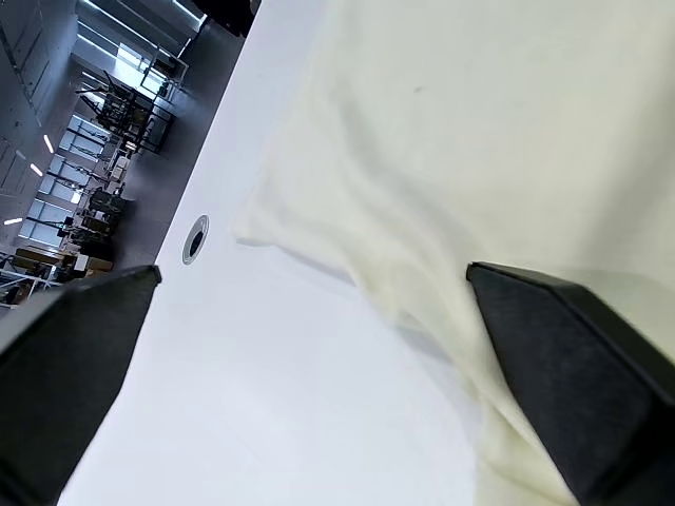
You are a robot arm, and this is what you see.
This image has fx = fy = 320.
range to the surface at <618, 471> (inches) ... 1.9
depth of the surface at <638, 248> (inches) ... 3.5
nearest to cam (the surface at <470, 464>|the surface at <304, 326>) ... surface at <470, 464>
distant one of the surface at <182, 249>, the surface at <353, 93> ... surface at <182, 249>
Distance (the surface at <618, 471>, the surface at <216, 245>) (inches) ... 14.1
